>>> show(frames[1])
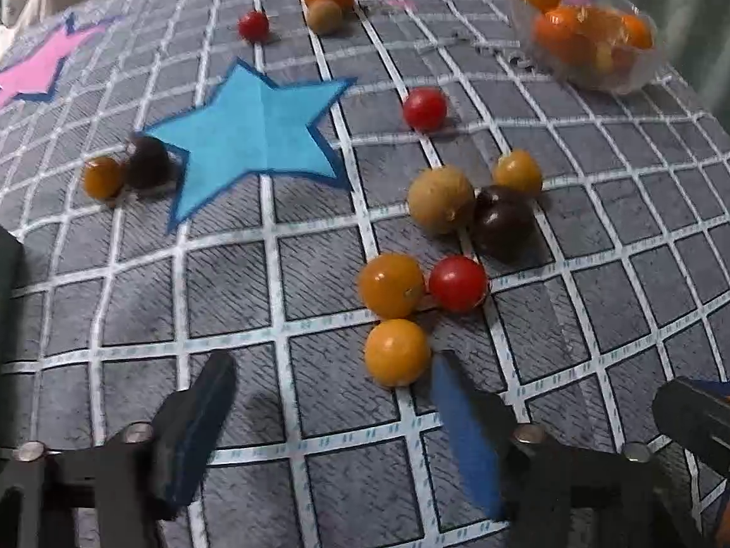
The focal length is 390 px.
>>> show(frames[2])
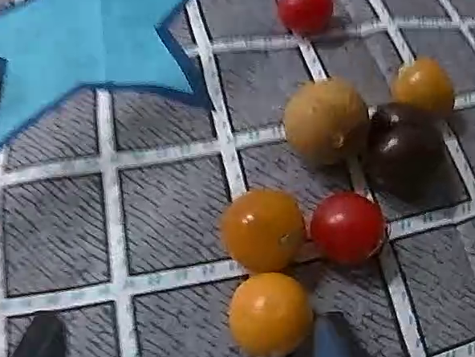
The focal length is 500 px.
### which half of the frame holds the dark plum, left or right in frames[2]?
Right.

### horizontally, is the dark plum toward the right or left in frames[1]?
Right.

